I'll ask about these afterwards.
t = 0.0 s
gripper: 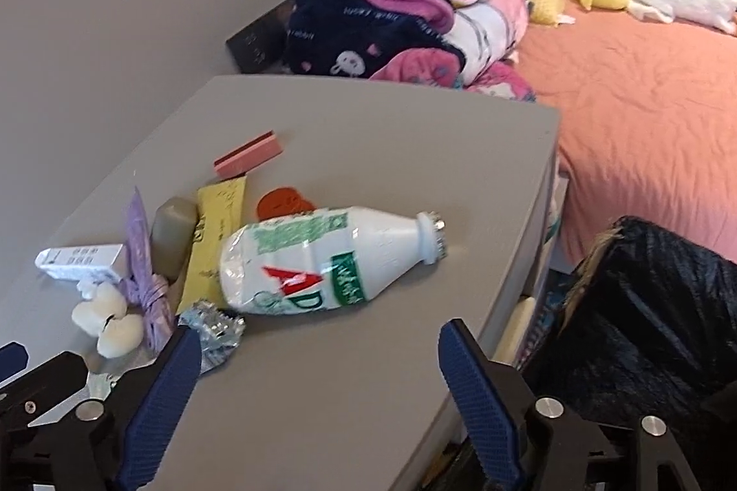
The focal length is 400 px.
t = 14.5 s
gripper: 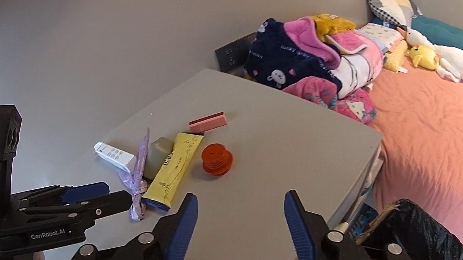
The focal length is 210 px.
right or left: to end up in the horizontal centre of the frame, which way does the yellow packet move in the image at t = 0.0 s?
right
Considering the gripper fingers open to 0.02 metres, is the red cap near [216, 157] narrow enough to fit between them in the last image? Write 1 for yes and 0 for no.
0
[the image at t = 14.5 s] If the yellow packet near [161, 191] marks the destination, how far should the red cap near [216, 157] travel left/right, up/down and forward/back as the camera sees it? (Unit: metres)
left: 0.077 metres, down: 0.048 metres, back: 0.008 metres
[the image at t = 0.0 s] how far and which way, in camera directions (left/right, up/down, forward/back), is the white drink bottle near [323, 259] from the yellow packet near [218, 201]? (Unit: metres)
right: 0.085 metres, down: 0.040 metres, back: 0.089 metres
